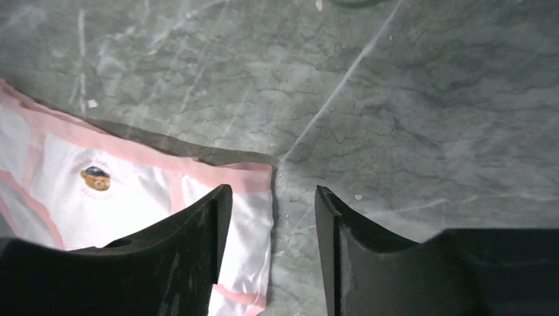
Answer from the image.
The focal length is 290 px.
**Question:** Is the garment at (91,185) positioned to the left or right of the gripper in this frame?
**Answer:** left

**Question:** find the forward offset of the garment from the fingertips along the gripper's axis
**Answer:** 4.9 centimetres

